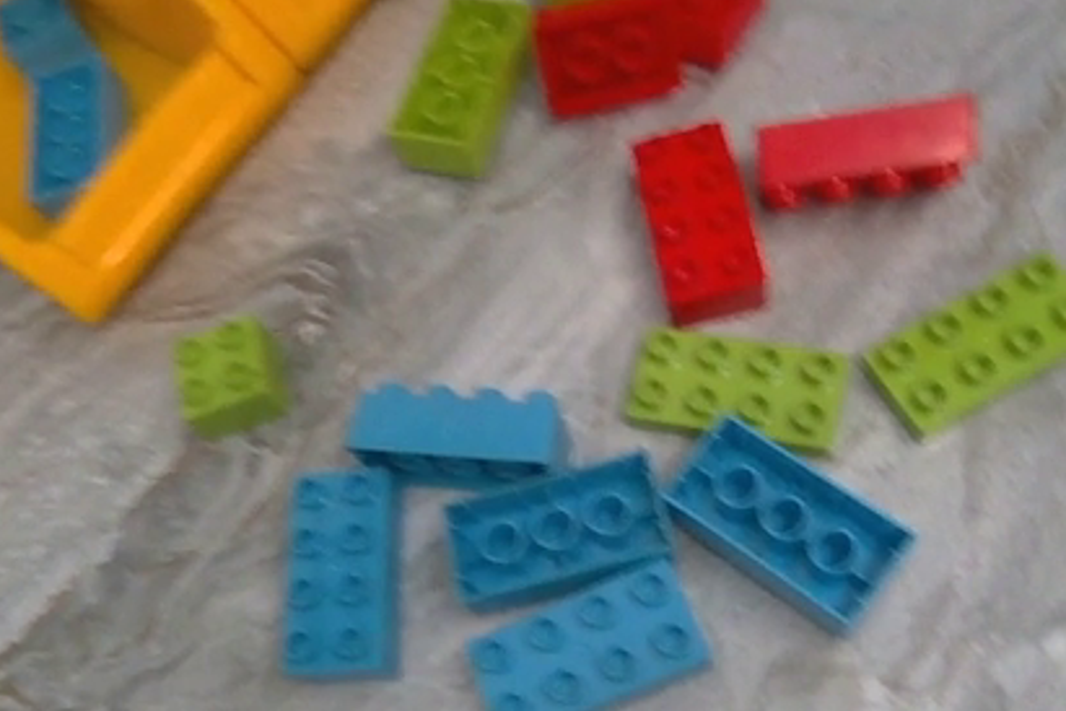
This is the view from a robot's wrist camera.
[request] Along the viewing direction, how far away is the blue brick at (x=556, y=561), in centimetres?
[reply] 30.1 cm
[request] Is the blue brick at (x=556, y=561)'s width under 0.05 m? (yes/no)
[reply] yes
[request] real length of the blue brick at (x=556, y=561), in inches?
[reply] 2.6 in
